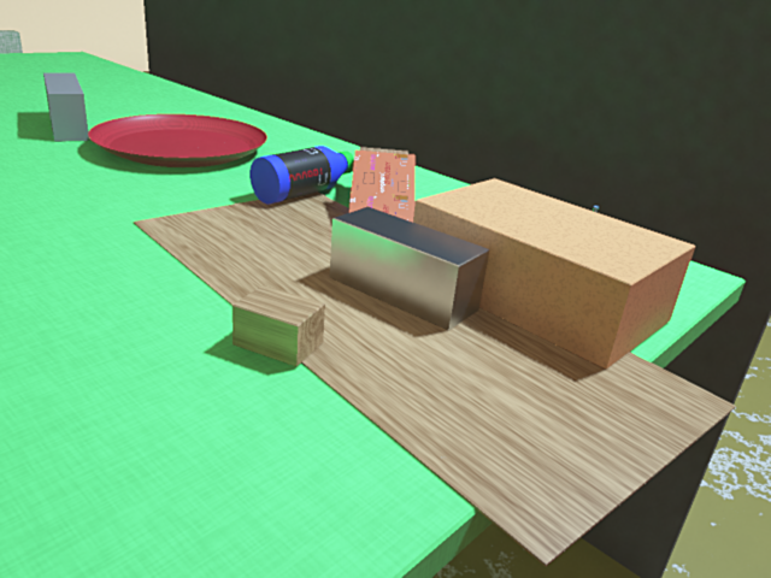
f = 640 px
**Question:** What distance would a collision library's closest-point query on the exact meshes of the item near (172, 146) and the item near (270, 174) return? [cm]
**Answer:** 9 centimeters

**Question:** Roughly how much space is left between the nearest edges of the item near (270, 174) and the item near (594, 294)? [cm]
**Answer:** 20 centimeters

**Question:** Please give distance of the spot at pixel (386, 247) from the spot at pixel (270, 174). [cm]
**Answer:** 26 centimeters

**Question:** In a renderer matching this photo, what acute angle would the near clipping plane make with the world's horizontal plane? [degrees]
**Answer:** 63°

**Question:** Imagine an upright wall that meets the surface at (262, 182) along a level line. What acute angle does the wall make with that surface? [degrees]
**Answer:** 0°

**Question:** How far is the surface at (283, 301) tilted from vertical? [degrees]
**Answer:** 90°

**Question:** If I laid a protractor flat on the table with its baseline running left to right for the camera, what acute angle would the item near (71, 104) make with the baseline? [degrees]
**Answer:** 63°

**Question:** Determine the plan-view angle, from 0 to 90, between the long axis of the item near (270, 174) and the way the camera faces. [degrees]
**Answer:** 38°

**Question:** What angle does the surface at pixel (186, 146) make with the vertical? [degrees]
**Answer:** 90°

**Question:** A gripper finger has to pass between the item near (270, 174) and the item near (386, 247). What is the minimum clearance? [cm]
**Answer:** 16 centimeters

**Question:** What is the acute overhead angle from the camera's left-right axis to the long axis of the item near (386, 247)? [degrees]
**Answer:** 38°

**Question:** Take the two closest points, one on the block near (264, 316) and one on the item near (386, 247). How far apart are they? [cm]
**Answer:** 9 centimeters

